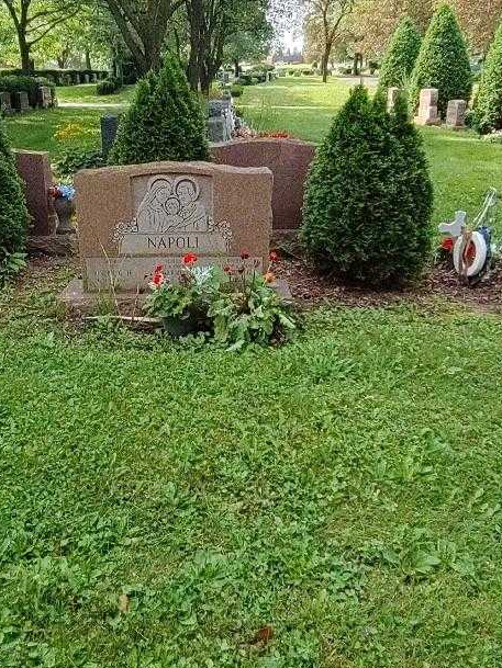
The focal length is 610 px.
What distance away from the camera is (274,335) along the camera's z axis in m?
4.47

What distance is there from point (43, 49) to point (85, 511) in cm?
3909

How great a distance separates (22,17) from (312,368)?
25156 mm

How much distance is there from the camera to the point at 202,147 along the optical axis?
712 cm

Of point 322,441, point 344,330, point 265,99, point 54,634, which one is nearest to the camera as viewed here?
point 54,634

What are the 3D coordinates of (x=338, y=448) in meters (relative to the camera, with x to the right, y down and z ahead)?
(0.44, 0.58, 3.20)

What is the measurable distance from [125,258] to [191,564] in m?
3.11

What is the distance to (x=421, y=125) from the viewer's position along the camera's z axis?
56.9ft

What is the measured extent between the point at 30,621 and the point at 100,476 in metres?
0.81

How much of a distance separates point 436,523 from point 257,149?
16.7 ft

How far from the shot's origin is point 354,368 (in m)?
4.01

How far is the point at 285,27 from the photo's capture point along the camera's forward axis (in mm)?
20705

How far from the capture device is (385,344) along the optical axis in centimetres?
434

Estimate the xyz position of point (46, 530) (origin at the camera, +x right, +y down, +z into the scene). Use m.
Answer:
(-0.89, 0.85, 2.61)

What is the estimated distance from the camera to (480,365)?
13.5 feet

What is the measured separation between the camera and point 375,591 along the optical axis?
94.9 inches

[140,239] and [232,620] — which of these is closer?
[232,620]

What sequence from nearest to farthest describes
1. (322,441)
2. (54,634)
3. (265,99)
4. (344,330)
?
(54,634)
(322,441)
(344,330)
(265,99)

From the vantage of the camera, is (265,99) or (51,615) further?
(265,99)

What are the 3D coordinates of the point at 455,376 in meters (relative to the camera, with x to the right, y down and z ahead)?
(1.27, 0.26, 3.95)

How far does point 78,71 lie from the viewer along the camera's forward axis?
39.3m

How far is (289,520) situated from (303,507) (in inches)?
4.2

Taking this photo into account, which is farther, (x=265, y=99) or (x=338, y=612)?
(x=265, y=99)
